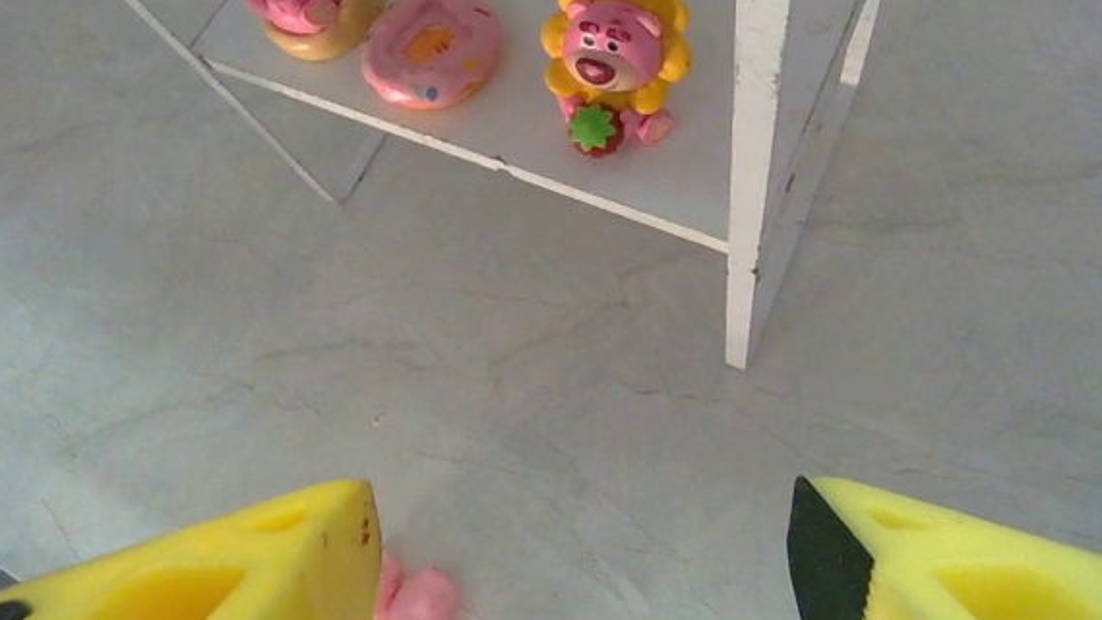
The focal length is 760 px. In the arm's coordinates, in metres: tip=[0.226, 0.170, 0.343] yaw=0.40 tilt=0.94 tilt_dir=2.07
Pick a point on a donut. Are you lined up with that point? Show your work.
Donut: pixel (430, 49)
Going straight down, the gripper lands at: (669, 593)
Gap right in the image ~ -0.086 m
Gap up in the image ~ 0.211 m
Image right, in the arm's axes = (cos(yaw), sin(yaw)) = (cos(0.40), sin(0.40)) = (0.921, 0.389)
Image up, in the arm's axes = (-sin(yaw), cos(yaw)) = (-0.389, 0.921)
Move = gap right * image right + gap up * image up = -0.086 * (0.921, 0.389) + 0.211 * (-0.389, 0.921) = (-0.161, 0.161) m
New position = tip + move = (0.226, 0.170) + (-0.161, 0.161) = (0.065, 0.331) m
Length of the move = sqrt((-0.161)**2 + 0.161**2) = 0.228 m
Lined up (within 0.02 m)? 0.228 >= 0.02, so no
